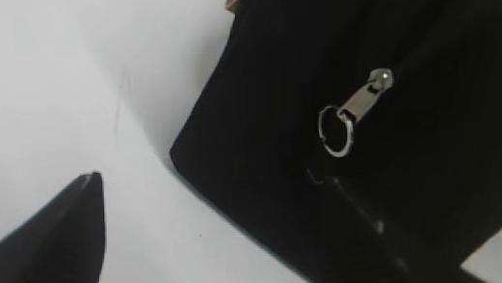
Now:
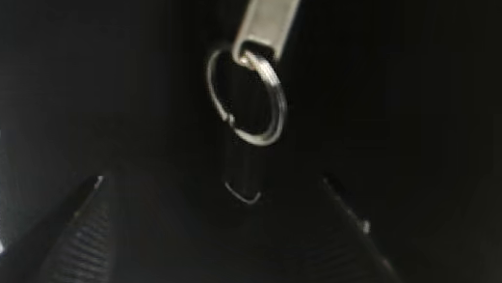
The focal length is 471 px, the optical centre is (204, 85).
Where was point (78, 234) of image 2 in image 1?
on the gripper
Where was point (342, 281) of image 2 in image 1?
on the gripper
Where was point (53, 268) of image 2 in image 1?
on the gripper
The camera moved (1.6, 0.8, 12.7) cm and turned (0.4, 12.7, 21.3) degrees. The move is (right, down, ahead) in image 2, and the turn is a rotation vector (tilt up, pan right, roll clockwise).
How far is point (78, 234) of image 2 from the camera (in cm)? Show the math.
Same point in image 1: it moves with the camera, so can't triangulate
Depth by eye ~ 9.1 cm
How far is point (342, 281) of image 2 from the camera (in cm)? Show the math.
Same point in image 1: it moves with the camera, so can't triangulate
Depth by eye ~ 9.4 cm
